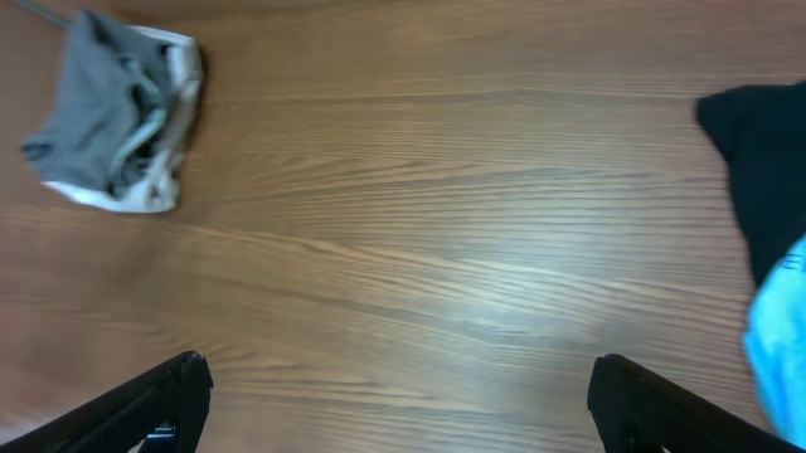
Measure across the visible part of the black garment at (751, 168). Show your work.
Actual size ≈ 18.1 cm
Edge pixels: (751, 86), (751, 263)
Size in the image = 263 - 86 = 177 px
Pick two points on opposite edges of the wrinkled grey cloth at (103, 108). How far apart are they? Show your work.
Actual size ≈ 26.8 cm
Edge pixels: (73, 184), (135, 32)
Size in the image = sqrt((135 - 73)^2 + (184 - 32)^2) = 164 px
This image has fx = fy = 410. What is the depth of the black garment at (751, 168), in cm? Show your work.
Depth = focal length * actual size / size in the image = 410 * 18.1 / 177 = 41.9 cm
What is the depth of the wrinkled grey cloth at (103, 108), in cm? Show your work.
Depth = focal length * actual size / size in the image = 410 * 26.8 / 164 = 67.0 cm
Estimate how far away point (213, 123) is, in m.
0.67
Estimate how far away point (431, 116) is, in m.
0.55
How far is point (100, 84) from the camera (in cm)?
63.4
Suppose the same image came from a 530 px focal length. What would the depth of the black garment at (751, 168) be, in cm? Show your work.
Depth = focal length * actual size / size in the image = 530 * 18.1 / 177 = 54.2 cm
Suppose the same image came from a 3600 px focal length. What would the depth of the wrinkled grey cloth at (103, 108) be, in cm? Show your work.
Depth = focal length * actual size / size in the image = 3600 * 26.8 / 164 = 588.3 cm
